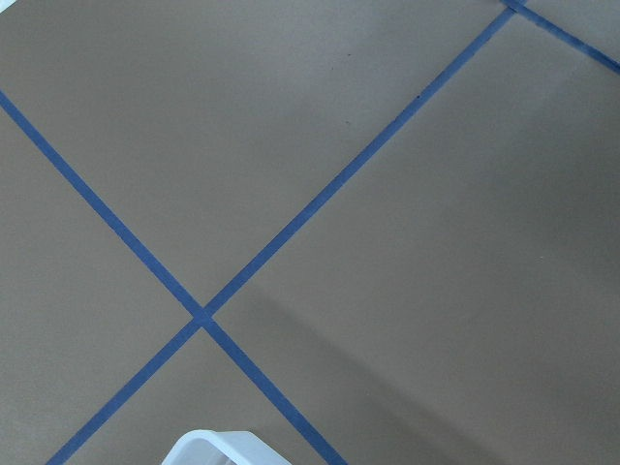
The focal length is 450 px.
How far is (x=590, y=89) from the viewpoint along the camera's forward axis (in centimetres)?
38.9

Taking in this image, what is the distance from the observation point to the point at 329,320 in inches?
13.69

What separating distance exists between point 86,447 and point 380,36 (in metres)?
0.425

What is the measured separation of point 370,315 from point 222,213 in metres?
0.149

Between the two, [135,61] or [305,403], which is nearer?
[305,403]

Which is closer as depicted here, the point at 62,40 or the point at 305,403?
the point at 305,403

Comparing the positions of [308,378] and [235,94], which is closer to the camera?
[308,378]

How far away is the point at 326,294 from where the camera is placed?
0.354 meters

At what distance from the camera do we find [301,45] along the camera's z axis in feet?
1.405

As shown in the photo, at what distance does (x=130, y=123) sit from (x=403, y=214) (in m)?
0.262

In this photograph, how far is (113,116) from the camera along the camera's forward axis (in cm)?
42.1

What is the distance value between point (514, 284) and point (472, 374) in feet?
0.251

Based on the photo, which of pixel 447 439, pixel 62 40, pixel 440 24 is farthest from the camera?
pixel 62 40

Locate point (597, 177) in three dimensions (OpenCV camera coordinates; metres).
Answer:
(0.233, -0.047, 0.365)

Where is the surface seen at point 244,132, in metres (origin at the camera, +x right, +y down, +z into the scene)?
(-0.059, -0.092, 0.405)

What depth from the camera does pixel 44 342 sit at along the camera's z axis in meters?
0.361

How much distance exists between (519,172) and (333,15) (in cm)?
23.0

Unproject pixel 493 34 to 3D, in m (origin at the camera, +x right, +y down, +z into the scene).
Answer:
(0.169, -0.185, 0.414)

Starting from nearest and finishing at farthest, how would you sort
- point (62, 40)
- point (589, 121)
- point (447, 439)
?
point (447, 439) < point (589, 121) < point (62, 40)

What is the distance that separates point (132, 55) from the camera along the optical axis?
0.441 metres

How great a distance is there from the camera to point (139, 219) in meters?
0.387

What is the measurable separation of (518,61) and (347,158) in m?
0.180

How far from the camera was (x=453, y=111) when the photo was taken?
0.393m
